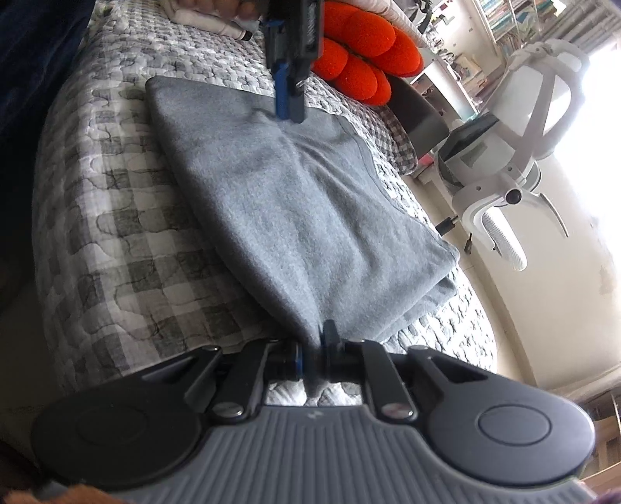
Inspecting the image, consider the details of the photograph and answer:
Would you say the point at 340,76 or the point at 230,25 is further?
the point at 340,76

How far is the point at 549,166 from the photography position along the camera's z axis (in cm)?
153.4

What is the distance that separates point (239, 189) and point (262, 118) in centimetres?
13.2

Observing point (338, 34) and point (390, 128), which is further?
point (390, 128)

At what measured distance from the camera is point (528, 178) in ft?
2.233

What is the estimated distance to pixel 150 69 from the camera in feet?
0.712

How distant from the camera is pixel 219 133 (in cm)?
17.8

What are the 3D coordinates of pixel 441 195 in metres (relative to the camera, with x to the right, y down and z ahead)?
(1.038, -0.495, 2.125)

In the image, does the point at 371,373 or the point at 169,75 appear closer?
the point at 371,373

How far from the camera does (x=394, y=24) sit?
60.2 centimetres

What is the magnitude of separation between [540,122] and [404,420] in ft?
3.137

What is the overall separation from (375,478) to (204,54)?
438mm

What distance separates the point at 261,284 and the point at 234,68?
0.339 meters

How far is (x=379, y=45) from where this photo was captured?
56.1cm

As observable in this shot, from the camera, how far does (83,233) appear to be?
0.120 meters

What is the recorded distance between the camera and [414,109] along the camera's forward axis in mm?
748

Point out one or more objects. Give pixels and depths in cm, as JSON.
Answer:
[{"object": "orange cushion", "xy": [365, 50], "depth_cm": 59.3}, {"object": "garment", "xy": [294, 202], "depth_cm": 18.8}, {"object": "white office chair", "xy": [516, 154], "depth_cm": 67.7}]

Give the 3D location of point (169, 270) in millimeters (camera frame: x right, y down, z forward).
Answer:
(-77, 7, 142)
